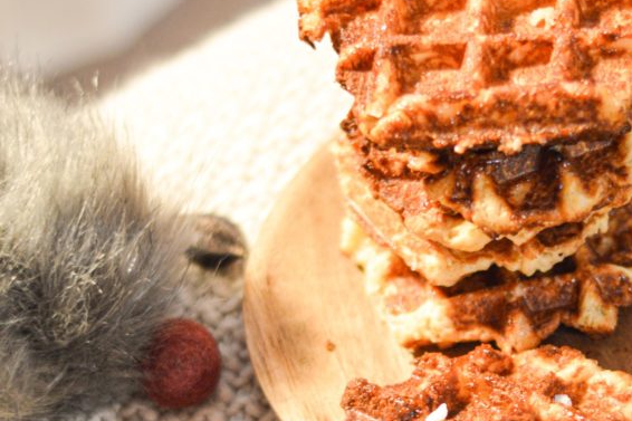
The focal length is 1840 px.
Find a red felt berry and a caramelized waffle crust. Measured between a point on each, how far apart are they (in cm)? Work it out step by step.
Red felt berry: pixel (182, 365), depth: about 52.1 cm
Caramelized waffle crust: pixel (494, 28), depth: about 47.7 cm
Gap across the image: about 12.3 cm
Depth gap = 52.1 - 47.7 = 4.4 cm
Straight-line distance = sqrt(gap across the image^2 + depth gap^2) = sqrt(12.3^2 + 4.4^2) = 13.1 cm
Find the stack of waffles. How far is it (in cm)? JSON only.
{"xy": [505, 117], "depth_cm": 45.6}
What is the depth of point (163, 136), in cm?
61.9
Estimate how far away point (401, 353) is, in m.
0.52
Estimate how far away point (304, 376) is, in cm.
51.3
